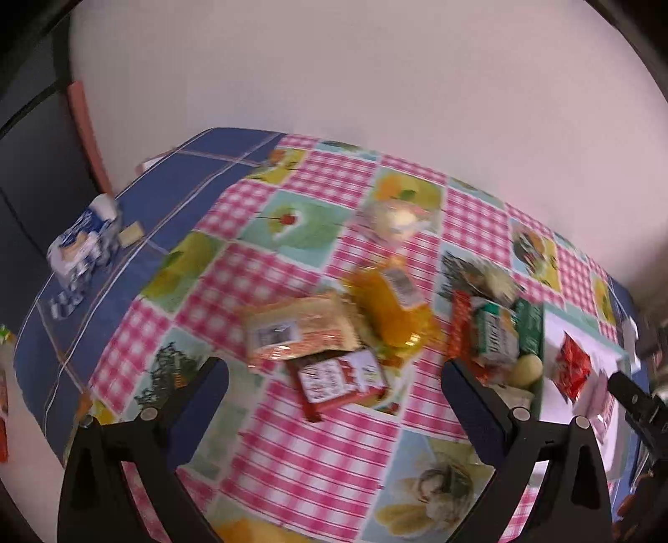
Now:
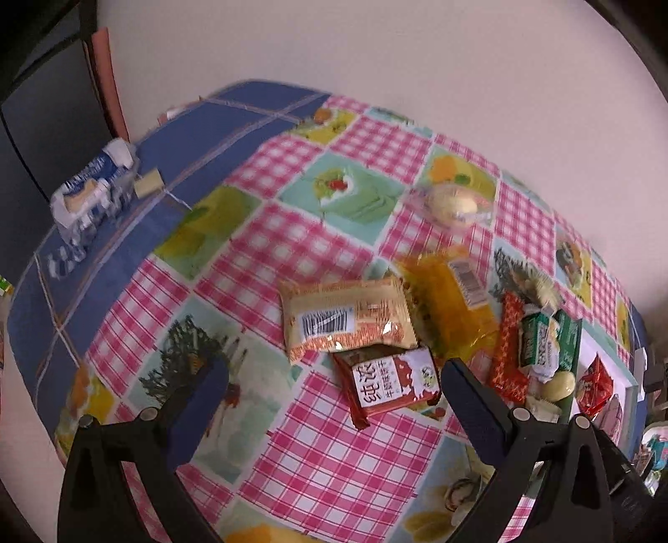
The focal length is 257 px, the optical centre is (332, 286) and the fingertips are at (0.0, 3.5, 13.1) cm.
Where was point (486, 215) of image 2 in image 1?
[425, 223]
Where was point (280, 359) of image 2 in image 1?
[244, 370]
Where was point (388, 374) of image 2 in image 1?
[333, 374]
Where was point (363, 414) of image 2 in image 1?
[313, 409]
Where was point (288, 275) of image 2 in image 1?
[248, 302]
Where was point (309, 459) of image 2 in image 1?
[277, 455]
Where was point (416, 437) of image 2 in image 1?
[373, 431]
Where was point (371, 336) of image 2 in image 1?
[315, 343]
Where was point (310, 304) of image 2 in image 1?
[262, 322]
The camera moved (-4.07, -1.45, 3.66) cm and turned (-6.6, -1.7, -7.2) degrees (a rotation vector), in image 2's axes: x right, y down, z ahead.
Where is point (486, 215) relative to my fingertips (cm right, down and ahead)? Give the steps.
Same point in image 1: (425, 223)
Lens distortion: too large to triangulate
Depth by eye ≈ 24.1 cm
Right of the camera ≈ 17.1 cm
Down from the camera ≈ -7.9 cm
From the fingertips = (right, down, depth) - fingertips = (17.1, -7.9, 24.1) - (0.0, 3.5, 13.1) = (17.1, -11.4, 11.0) cm
Would the fingertips close on that exact spot? no
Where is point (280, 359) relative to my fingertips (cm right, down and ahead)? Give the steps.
Same point in image 1: (244, 370)
Lens distortion: too large to triangulate
Depth by eye ≈ 19.3 cm
Right of the camera ≈ -4.1 cm
Down from the camera ≈ 5.7 cm
From the fingertips = (right, down, depth) - fingertips = (-4.1, 5.7, 19.3) - (0.0, 3.5, 13.1) = (-4.1, 2.2, 6.2) cm
Would the fingertips close on that exact spot? no
